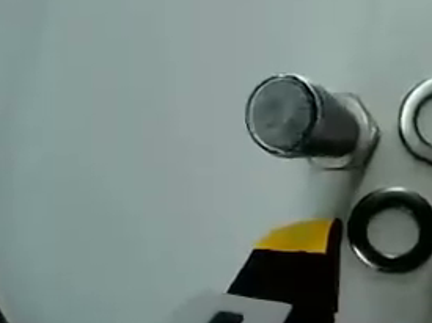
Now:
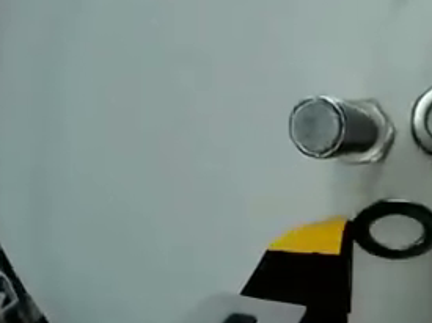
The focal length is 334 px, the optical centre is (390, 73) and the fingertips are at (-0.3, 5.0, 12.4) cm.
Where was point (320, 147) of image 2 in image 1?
[286, 141]
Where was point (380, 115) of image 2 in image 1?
[362, 112]
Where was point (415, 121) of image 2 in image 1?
[403, 120]
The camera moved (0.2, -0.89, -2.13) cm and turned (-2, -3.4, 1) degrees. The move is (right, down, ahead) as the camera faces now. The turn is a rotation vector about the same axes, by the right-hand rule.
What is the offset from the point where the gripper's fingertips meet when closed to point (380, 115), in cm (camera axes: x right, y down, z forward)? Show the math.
In image 1: (362, 112)
Lens distortion: small
Corrected for the turn = (362, 112) rotated by (2, 3.4, -1) degrees = (383, 100)
Disparity in y = 100 − 115 = -15 px
Pixels from centre = 100 − 73 = 27 px
Depth = (focal length × move down − pixels from centre × move ahead) ÷ disparity = (334 × (-0.89) − 27 × (-2.13)) ÷ (-15) = (-297.26 − (-57.51)) ÷ (-15) = -239.75 ÷ (-15) = 16.0 cm
Right of the camera = (x − centre x) × depth ÷ focal length = (380 − 390) × 16.0 ÷ 334 = -0.5 cm
Down from the camera = (y − centre y) × depth ÷ focal length = (115 − 73) × 16.0 ÷ 334 = 2.0 cm
From the fingertips = (right, down, depth) − fingertips = (-0.5, 2.0, 16.0) − (-0.3, 5.0, 12.4) = (-0.2, -3.0, 3.6) cm
Is that point where the fingertips would close? no
